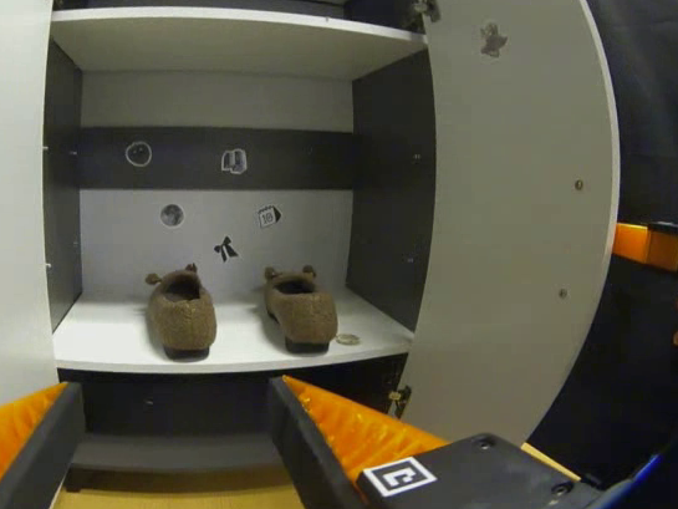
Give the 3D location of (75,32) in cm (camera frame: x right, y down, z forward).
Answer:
(-29.0, -30.2, 32.4)

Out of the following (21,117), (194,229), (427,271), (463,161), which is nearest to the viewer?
(21,117)

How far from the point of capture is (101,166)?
1.795ft

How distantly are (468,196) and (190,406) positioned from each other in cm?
54.3

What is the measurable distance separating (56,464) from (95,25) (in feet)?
1.561

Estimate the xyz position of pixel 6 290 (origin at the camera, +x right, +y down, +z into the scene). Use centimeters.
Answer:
(-25.7, 4.4, 23.5)

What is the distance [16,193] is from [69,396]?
9.74 inches

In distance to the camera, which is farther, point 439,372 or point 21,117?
point 439,372

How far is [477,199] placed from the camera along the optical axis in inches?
16.57

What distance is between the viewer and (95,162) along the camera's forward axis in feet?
1.774

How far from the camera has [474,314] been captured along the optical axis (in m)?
0.427

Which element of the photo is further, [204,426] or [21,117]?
[204,426]

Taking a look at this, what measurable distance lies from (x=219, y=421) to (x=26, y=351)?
1.224 ft

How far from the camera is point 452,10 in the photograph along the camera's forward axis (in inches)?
15.02

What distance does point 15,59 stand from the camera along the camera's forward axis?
20.5cm

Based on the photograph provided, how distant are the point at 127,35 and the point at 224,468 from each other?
671 millimetres

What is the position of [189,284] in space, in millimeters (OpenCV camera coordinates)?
(-207, 51, 531)

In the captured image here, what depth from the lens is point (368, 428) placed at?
0.118 metres

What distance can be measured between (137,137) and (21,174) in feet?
1.131

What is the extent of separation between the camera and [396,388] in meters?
0.562

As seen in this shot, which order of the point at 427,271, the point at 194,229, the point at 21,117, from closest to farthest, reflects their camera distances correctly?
the point at 21,117 < the point at 427,271 < the point at 194,229

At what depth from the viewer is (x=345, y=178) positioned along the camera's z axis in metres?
0.752

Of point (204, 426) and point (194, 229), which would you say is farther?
point (194, 229)
